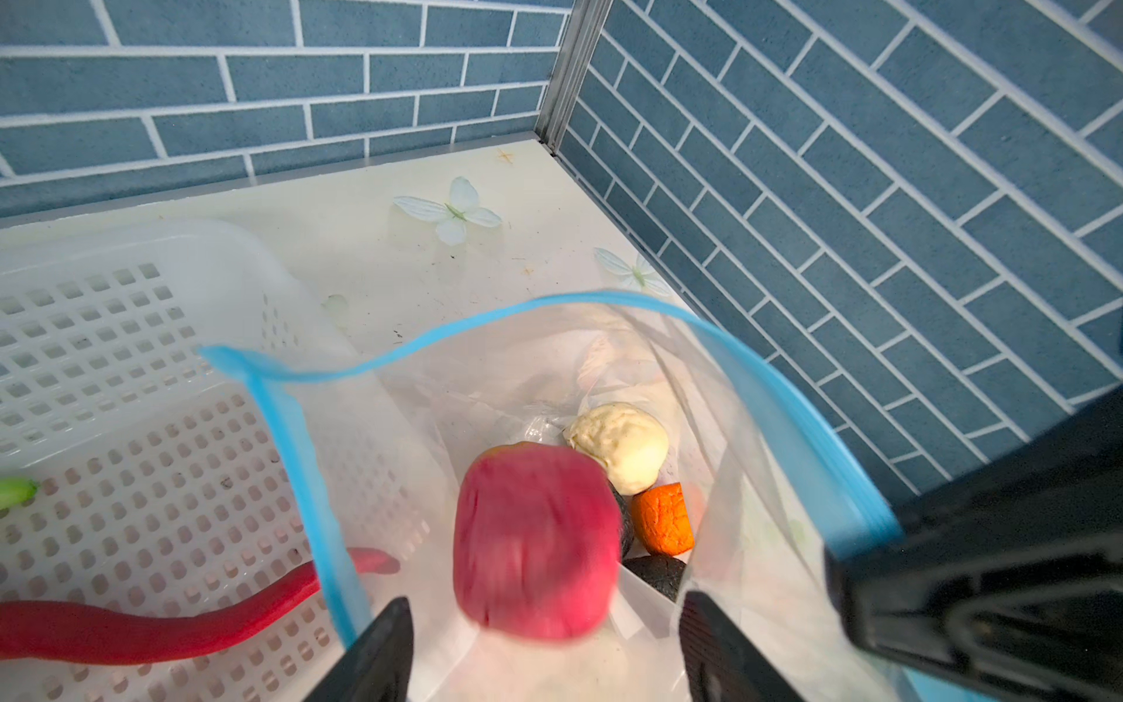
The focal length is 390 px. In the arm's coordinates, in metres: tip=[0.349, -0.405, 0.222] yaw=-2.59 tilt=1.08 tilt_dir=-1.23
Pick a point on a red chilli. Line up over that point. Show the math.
Red chilli: at (152, 632)
Going straight down, the gripper lands at: (425, 642)
Gap right in the image ≈ -0.143 m
Gap up in the image ≈ 0.004 m
Image right, in the arm's axes = (cos(yaw), sin(yaw)) = (cos(-2.59), sin(-2.59)) = (-0.852, -0.524)
Image up, in the arm's axes = (-sin(yaw), cos(yaw)) = (0.524, -0.852)
Move = gap right × image right + gap up × image up = -0.143 × (-0.852, -0.524) + 0.004 × (0.524, -0.852) = (0.124, 0.072) m
Target = tip + move = (0.349, -0.405) + (0.124, 0.072) = (0.473, -0.333) m
Length of the move = √(0.124² + 0.072²) = 0.143 m
Already lined up (within 0.02 m)? 0.143 ≥ 0.02, so no
